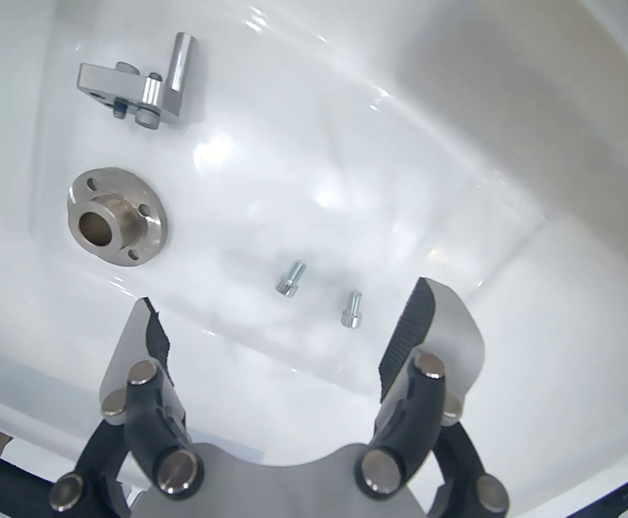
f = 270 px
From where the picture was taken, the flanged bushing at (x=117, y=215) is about 13.6 cm away.
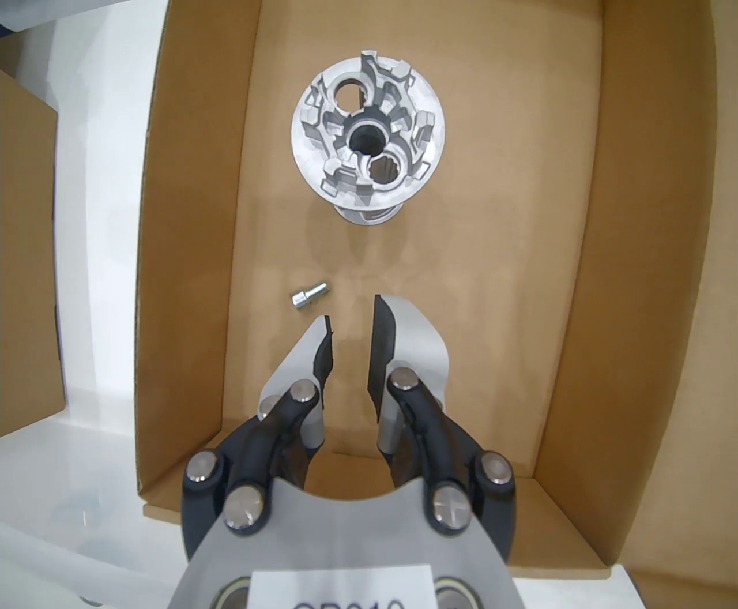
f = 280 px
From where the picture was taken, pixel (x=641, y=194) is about 12.9 cm away.
